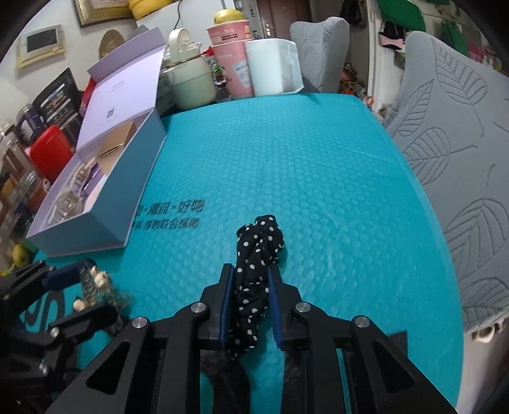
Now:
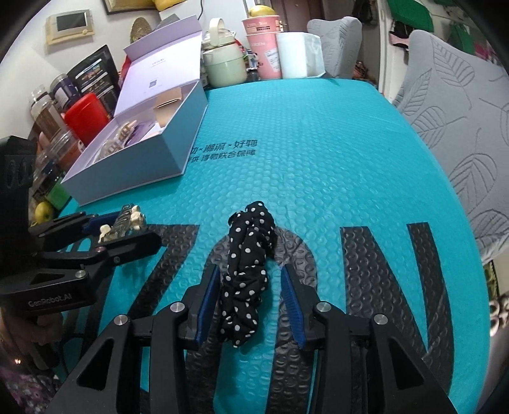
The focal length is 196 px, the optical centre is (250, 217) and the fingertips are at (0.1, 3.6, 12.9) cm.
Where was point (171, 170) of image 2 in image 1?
[114, 242]
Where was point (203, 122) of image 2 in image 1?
[156, 164]
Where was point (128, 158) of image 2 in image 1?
[71, 228]
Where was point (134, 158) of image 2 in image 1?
[75, 229]
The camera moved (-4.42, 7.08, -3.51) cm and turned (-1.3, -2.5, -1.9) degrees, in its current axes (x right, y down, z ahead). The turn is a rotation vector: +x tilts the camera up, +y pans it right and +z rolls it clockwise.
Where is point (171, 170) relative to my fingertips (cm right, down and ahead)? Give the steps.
Same point in image 1: (114, 242)
Lens distortion: too large to triangulate
Depth by eye: about 20.8 cm
Right of the camera: about -9.0 cm
Down from the camera: about -5.3 cm
From the fingertips = (right, down, depth) - fingertips = (-9.0, -5.3, 20.8) - (0.1, 3.6, 12.9) = (-9.1, -8.9, 7.9) cm
Would the fingertips close on that exact spot? no
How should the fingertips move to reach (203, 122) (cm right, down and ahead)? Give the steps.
Same point in image 1: (156, 164)
Lens distortion: too large to triangulate
Depth by eye: about 29.0 cm
Right of the camera: about -7.8 cm
Down from the camera: about -15.7 cm
From the fingertips = (right, down, depth) - fingertips = (-7.8, -15.7, 29.0) - (0.1, 3.6, 12.9) = (-7.9, -19.3, 16.1) cm
Would the fingertips close on that exact spot? no
